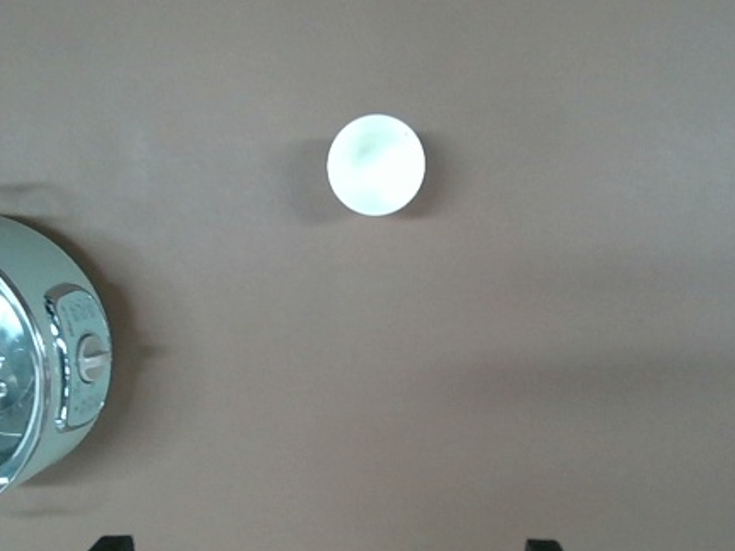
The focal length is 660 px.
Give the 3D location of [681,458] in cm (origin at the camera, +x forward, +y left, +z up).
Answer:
(61.9, -30.3, -17.6)

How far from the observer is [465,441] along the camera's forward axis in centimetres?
62.4

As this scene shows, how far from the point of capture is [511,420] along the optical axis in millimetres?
622

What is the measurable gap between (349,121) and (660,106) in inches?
11.01

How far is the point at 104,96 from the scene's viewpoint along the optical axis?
612 mm

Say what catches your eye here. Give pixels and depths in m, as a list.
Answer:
- cup [376,165]: 0.565 m

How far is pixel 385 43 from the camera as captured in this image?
1.979ft

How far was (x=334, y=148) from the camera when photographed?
1.787 ft

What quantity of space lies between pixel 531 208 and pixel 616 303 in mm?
120

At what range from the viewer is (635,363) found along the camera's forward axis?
61.5 centimetres

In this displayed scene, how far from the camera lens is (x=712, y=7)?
592 mm

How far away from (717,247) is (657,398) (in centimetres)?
15.1

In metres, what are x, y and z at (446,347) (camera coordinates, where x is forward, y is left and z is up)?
(0.619, -0.074, -0.069)

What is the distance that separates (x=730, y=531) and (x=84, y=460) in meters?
0.639

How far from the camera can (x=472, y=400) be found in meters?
0.622
